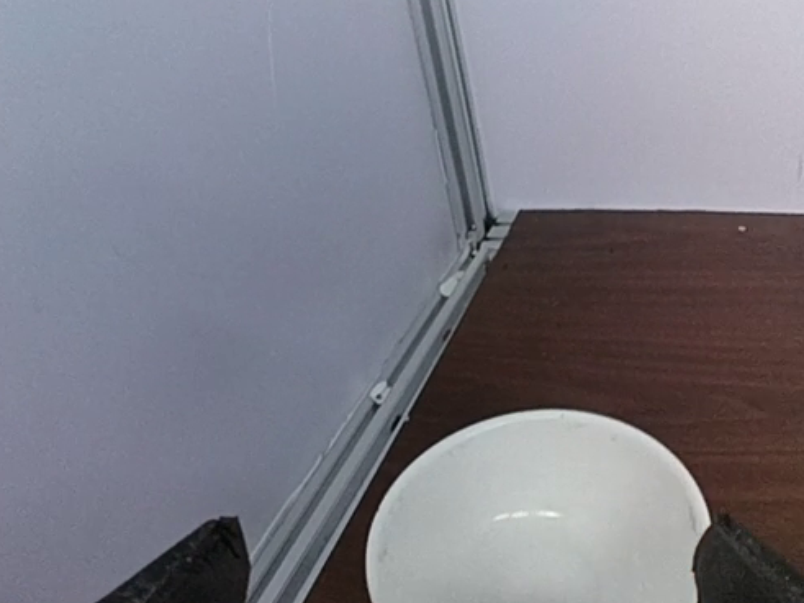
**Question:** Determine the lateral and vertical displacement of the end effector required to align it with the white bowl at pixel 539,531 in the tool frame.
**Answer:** 1.1 in right; 3.8 in down

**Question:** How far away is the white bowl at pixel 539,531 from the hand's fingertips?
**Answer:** 5.1 in

